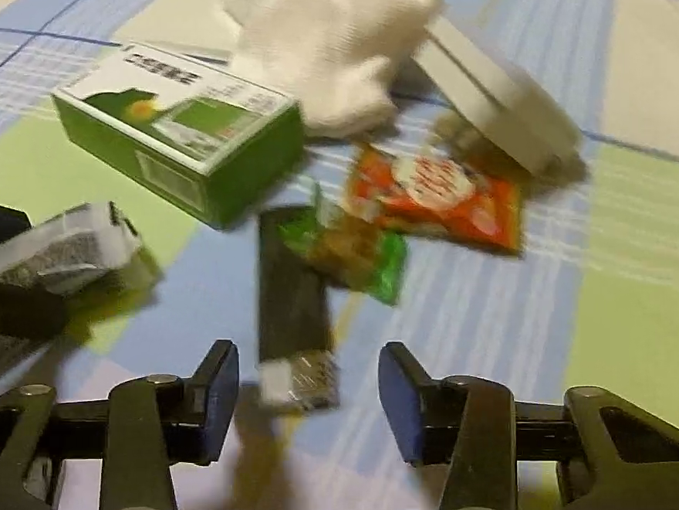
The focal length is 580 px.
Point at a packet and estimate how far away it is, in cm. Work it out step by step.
Position in the image: (430, 195)
Edge pixels: (347, 180), (519, 212)
Apparent size = sqrt((519 - 347)**2 + (212 - 180)**2) = 175 px
Actual size ~ 6.7 cm
Distance from the camera = focal length * actual size / apparent size = 580 * 6.7 / 175 = 22.2 cm
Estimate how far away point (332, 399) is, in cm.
16.9
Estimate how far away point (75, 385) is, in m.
0.182
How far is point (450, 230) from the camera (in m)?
0.206
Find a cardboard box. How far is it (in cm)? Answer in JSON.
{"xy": [190, 130], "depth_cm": 22.2}
